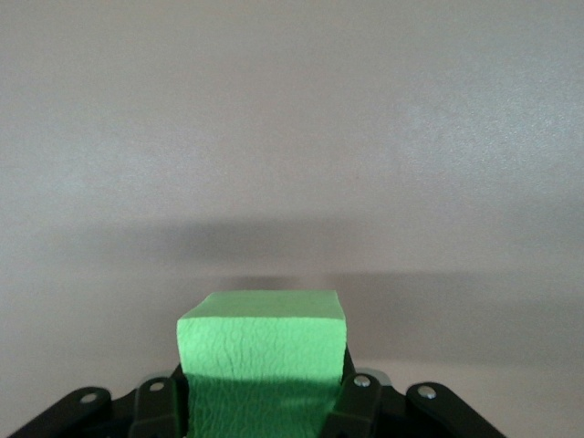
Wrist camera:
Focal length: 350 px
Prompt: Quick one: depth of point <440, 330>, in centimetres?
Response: 23.7

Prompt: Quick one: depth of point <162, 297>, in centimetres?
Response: 27.3

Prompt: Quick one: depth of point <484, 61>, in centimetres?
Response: 21.8

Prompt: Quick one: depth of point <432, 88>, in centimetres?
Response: 22.5

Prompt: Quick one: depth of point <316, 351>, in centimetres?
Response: 11.8

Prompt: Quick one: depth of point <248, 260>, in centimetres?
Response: 25.8

